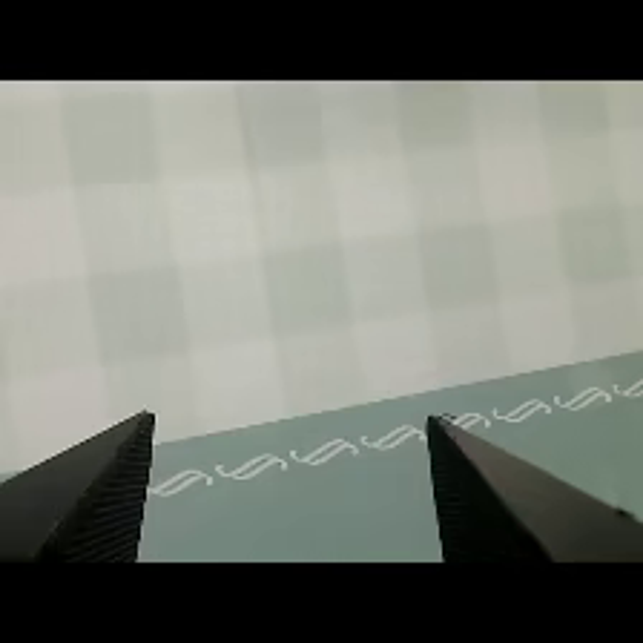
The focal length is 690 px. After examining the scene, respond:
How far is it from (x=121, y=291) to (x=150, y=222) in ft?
0.109

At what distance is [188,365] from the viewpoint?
12.13 inches

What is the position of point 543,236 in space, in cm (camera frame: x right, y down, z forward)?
(12.5, -4.9, 35.2)

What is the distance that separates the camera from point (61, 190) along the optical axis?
29.8 cm

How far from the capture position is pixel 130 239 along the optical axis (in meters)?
0.304

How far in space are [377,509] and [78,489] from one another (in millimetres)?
256

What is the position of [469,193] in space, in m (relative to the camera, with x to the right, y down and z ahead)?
(0.084, -0.069, 0.343)

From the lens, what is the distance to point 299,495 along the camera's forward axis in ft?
1.042

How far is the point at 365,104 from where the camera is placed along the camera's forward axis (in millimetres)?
331

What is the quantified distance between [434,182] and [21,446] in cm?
22.5

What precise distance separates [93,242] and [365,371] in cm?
13.7

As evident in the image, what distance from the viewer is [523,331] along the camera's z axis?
1.139ft

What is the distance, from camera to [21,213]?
0.294 meters

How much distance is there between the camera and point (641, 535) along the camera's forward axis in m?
0.077

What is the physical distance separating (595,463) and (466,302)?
10.9 centimetres

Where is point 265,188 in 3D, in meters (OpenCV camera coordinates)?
(-0.016, -0.067, 0.319)

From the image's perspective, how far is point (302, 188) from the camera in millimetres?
323

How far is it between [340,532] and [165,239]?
0.514 ft
